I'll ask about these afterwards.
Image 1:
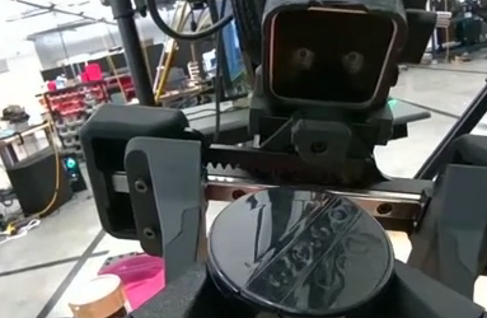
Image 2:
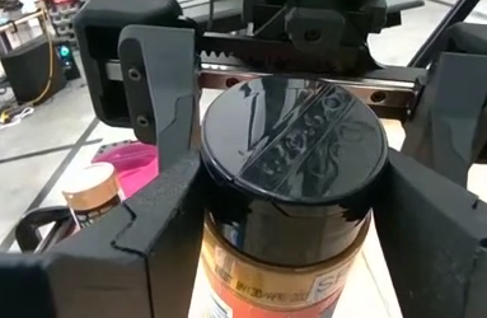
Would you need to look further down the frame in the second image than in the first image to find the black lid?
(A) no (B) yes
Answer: A
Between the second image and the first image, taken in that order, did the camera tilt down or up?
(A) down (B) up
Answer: B
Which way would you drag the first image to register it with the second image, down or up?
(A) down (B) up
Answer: B
